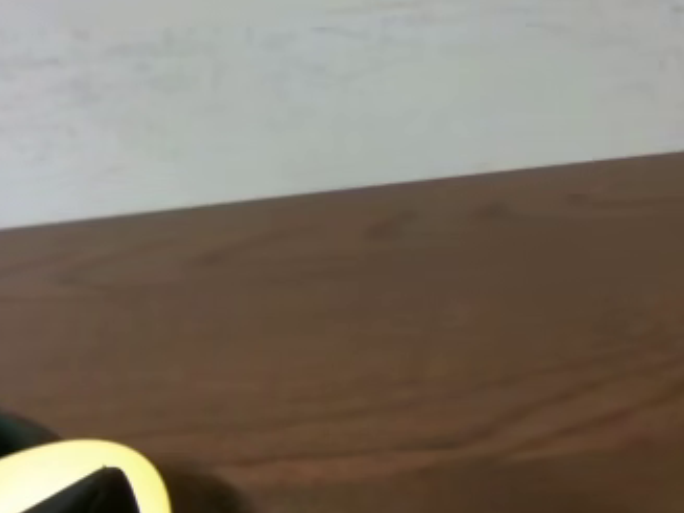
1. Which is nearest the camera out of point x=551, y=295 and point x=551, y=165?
Point x=551, y=295.
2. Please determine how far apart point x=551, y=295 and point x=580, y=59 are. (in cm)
22.5 cm.
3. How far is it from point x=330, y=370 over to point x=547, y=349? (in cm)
12.6 cm.
